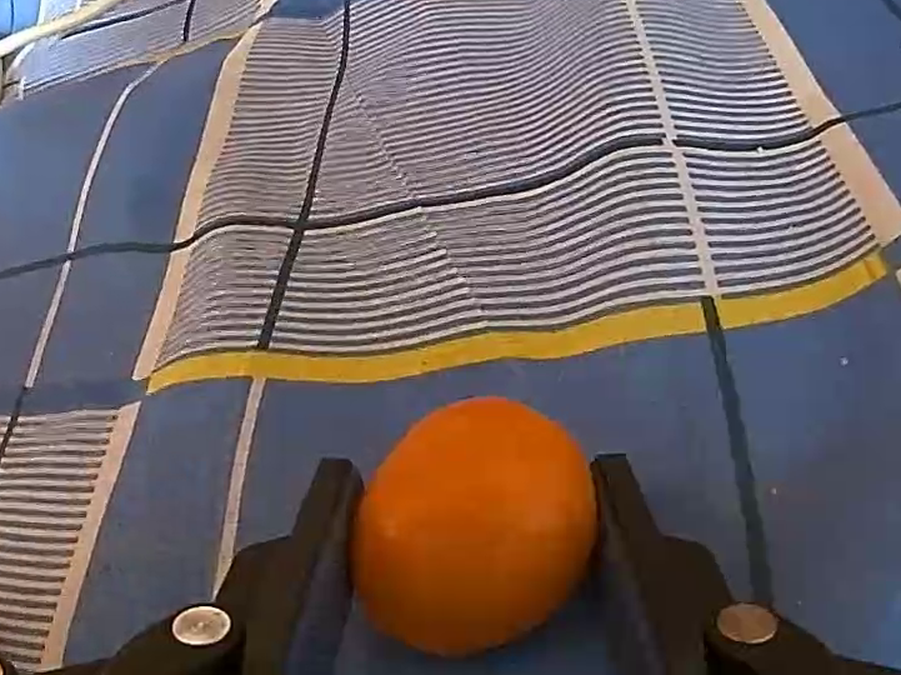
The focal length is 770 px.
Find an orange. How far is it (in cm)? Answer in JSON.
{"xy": [475, 526], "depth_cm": 9.9}
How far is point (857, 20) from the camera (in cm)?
18.8
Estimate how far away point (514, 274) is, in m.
0.16
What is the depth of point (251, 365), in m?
0.16
